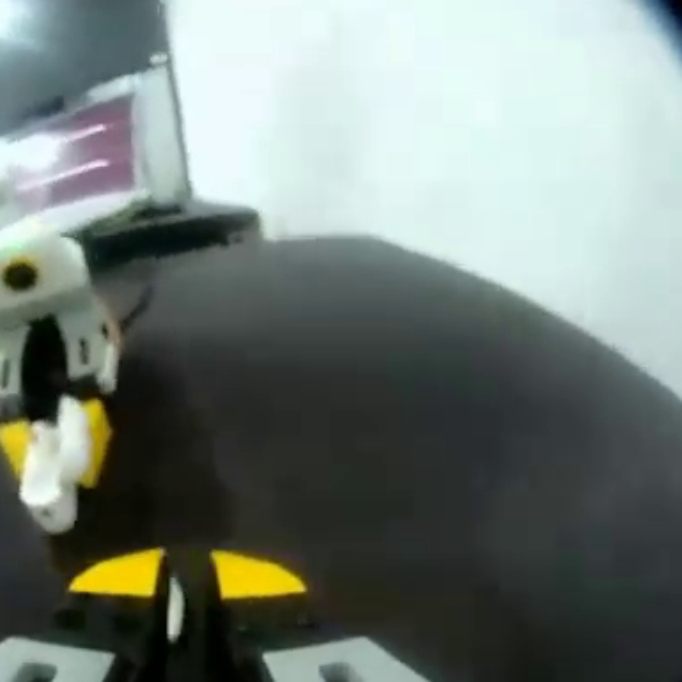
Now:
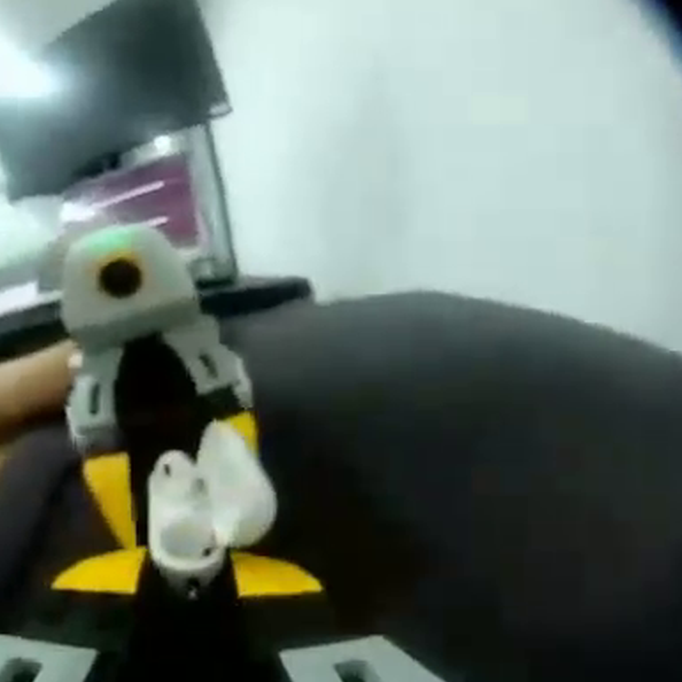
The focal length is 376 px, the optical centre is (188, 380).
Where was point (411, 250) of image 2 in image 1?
[356, 197]
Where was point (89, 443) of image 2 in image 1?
[1, 411]
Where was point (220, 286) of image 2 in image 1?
[166, 215]
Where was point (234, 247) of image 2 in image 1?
[189, 168]
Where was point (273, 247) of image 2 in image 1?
[227, 177]
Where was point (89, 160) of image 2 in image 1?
[37, 104]
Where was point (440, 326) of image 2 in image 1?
[357, 284]
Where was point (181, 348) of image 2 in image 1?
[67, 332]
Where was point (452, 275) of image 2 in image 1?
[393, 226]
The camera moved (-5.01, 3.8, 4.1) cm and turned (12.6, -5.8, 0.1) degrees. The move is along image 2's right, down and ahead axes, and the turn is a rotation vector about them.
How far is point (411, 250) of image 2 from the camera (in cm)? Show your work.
In image 1: (356, 197)
Lens distortion: too large to triangulate
Depth by eye ≈ 68.7 cm
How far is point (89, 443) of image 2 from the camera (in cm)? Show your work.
In image 1: (1, 411)
Lens distortion: too large to triangulate
Depth by eye ≈ 17.1 cm
